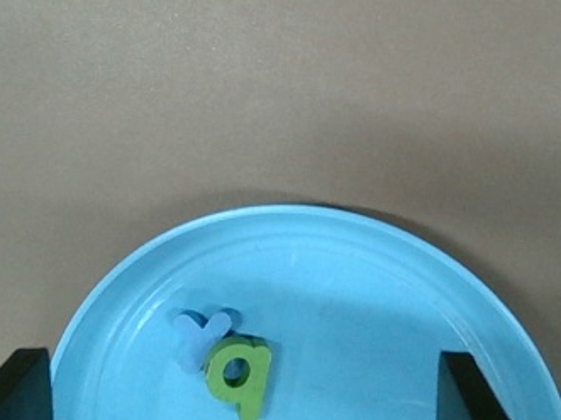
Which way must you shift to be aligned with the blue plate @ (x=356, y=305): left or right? It's right for the blue plate @ (x=356, y=305).
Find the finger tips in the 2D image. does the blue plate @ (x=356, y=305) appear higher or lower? The blue plate @ (x=356, y=305) is higher in the 2D image.
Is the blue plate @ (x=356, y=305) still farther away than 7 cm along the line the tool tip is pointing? Yep
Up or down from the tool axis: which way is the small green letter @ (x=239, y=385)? It's down.
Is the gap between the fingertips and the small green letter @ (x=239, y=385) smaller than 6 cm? Nope
